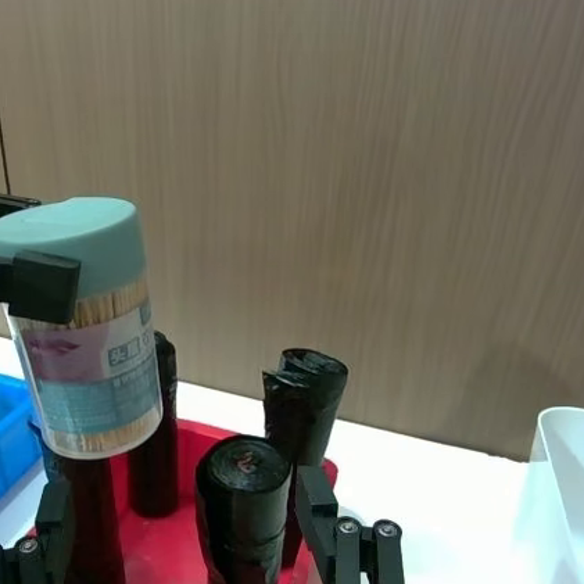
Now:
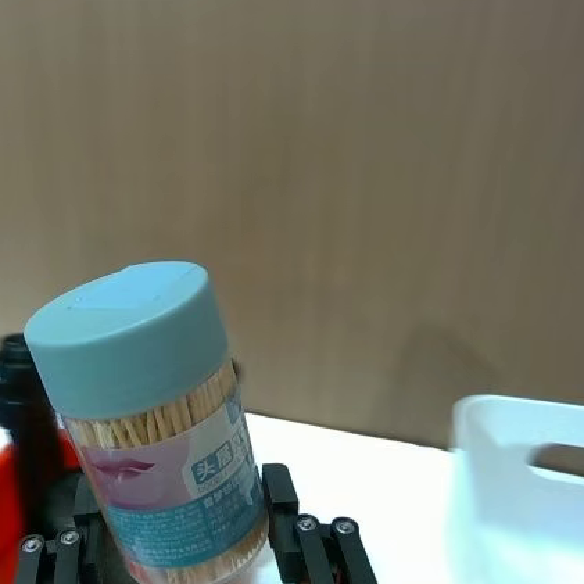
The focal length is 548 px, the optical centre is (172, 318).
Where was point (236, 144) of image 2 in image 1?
[335, 170]
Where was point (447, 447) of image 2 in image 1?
[522, 457]
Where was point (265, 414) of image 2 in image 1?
[344, 418]
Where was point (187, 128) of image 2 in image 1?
[290, 154]
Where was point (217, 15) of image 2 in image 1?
[326, 57]
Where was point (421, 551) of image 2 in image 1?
[495, 548]
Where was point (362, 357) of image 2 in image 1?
[440, 368]
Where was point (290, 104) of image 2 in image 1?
[389, 137]
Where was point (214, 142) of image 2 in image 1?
[314, 167]
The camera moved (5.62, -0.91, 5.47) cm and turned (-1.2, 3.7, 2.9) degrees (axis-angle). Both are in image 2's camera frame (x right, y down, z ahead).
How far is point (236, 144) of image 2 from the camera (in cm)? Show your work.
Same point in image 1: (335, 170)
Lens distortion: small
Without the rotation = (335, 170) rotated by (1.2, -3.7, -2.9) degrees = (290, 153)
Disparity in x = 290 - 236 = 54 px
Pixels from centre = 290 - 172 = 118 px
Depth = (focal length × move right - pixels from centre × move ahead) / disparity = (548 × 5.62 - 118 × 5.47) / 54 = (3079.76 - 645.46) / 54 = 2434.3 / 54 = 45.1 cm
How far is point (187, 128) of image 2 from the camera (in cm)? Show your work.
Same point in image 1: (290, 154)
Lens distortion: small
Without the rotation = (290, 154) rotated by (1.2, -3.7, -2.9) degrees = (245, 138)
Disparity in x = 245 - 187 = 58 px
Pixels from centre = 245 - 172 = 73 px
Depth = (focal length × move right - pixels from centre × move ahead) / disparity = (548 × 5.62 - 73 × 5.47) / 58 = (3079.76 - 399.31) / 58 = 2680.45 / 58 = 46.2 cm
